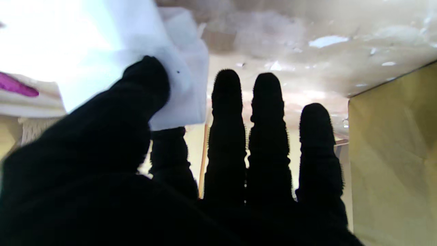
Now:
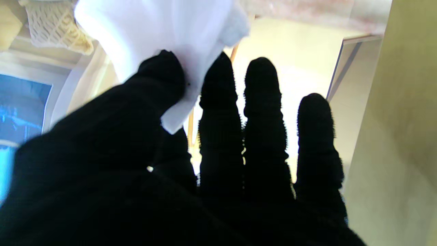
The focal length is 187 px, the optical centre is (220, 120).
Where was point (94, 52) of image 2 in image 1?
hidden
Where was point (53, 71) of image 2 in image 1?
hidden
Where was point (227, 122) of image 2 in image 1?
moved
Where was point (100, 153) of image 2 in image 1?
on the gripper
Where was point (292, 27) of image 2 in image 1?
hidden
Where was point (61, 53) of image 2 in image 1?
hidden
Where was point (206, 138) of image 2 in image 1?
moved
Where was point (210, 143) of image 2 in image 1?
moved
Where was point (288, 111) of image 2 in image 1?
hidden
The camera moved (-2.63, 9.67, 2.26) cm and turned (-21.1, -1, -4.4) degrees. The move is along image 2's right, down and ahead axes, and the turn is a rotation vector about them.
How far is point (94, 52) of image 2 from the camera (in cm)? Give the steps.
In image 1: hidden, so can't triangulate
Depth by eye ≈ 58.5 cm
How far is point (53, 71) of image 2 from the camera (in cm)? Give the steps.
In image 1: hidden, so can't triangulate
Depth by eye ≈ 56.1 cm
